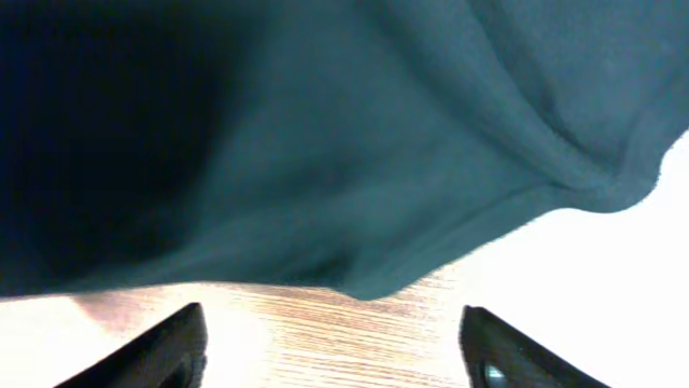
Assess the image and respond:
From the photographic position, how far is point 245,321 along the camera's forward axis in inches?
8.08

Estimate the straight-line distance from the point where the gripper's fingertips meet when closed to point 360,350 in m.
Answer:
0.114

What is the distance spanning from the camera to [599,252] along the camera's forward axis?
15.9 cm

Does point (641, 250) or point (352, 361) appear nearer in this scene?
point (641, 250)

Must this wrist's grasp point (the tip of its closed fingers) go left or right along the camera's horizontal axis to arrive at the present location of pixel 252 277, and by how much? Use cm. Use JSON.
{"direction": "left", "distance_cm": 5.0}

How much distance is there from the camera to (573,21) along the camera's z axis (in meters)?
0.141

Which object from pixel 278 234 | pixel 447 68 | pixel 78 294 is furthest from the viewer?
pixel 78 294

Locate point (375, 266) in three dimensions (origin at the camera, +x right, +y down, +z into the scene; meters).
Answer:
(0.018, 0.039, 0.183)

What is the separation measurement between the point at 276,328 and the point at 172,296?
2.64 inches

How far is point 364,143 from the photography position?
0.176 m

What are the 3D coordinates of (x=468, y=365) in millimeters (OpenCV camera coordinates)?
(34, 45, 91)

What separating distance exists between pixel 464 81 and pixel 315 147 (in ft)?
0.254

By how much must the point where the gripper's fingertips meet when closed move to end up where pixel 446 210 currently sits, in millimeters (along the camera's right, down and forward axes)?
(51, -26, 75)

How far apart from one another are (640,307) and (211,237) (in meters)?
0.220

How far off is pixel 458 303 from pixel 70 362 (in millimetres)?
265

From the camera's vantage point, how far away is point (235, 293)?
7.95 inches

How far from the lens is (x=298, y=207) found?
0.626 ft

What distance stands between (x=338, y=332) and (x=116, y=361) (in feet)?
0.483

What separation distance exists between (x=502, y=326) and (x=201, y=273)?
0.567 ft

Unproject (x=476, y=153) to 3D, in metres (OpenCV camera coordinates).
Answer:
(0.063, -0.018, 0.163)

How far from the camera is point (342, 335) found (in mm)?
195

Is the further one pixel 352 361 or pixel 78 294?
pixel 78 294

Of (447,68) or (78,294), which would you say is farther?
(78,294)

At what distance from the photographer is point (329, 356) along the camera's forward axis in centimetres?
20.0

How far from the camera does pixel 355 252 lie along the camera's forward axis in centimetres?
18.5

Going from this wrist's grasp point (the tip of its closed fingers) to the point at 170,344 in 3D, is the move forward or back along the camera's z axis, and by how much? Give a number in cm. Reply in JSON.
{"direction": "back", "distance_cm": 2.2}

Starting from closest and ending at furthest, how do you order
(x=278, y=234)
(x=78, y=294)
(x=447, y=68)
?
(x=447, y=68), (x=278, y=234), (x=78, y=294)
